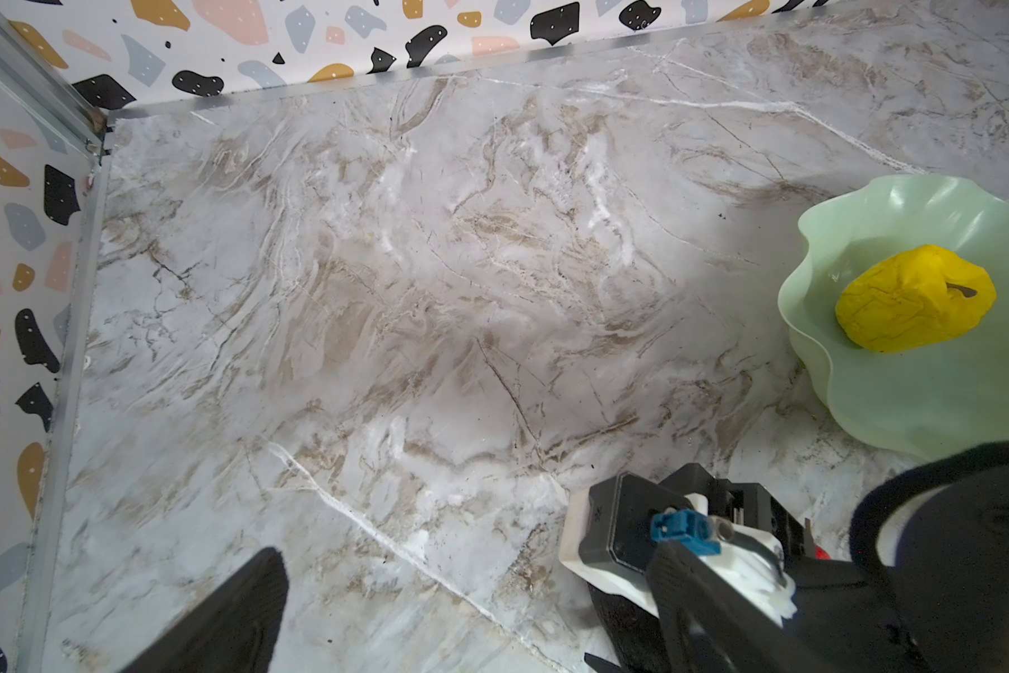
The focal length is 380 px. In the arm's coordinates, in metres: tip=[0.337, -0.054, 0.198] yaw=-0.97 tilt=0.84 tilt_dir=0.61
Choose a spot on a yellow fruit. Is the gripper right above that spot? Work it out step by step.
Yellow fruit: pixel (902, 307)
Spot straight below the gripper: (469, 526)
Offset right in the picture ≈ 0.306 m
Offset up in the picture ≈ 0.131 m
Picture right, in the arm's axes = (cos(yaw), sin(yaw)) = (cos(-0.97), sin(-0.97)) = (0.565, -0.825)
Picture up, in the arm's axes = (-sin(yaw), cos(yaw)) = (0.825, 0.565)
Move = offset right * picture right + offset up * picture up = 0.306 * (0.565, -0.825) + 0.131 * (0.825, 0.565) = (0.281, -0.178) m
New position = tip + move = (0.337, -0.054) + (0.281, -0.178) = (0.618, -0.232) m
Length of the move = sqrt(0.281^2 + (-0.178)^2) = 0.333 m
Lined up (within 0.02 m)? 0.333 >= 0.02, so no
